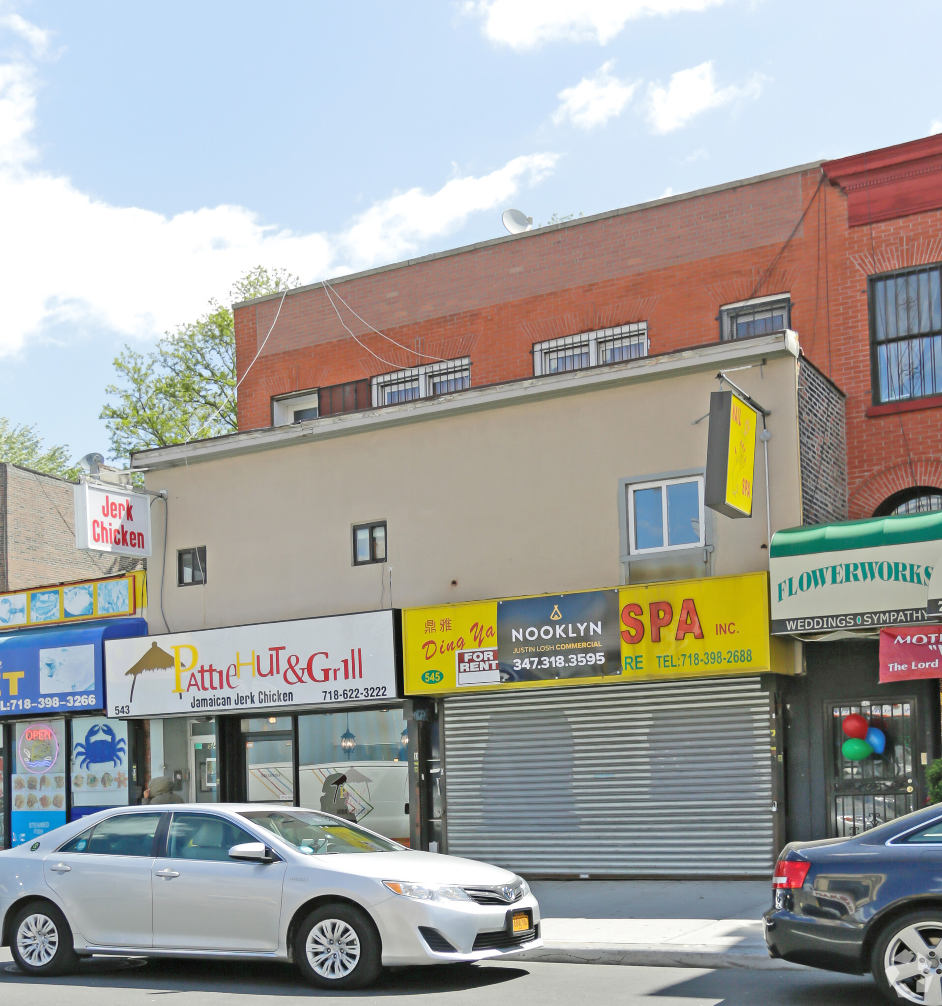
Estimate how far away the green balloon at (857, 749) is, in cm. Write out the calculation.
Edge pixels: (841, 749), (873, 749)
Real span ≈ 37.5 cm
Apparent span = 873 - 841 = 32 px
Focal length ≈ 1250 px
Depth = focal length × real span / apparent span = 1250 × 37.5 / 32 = 1464.8 cm
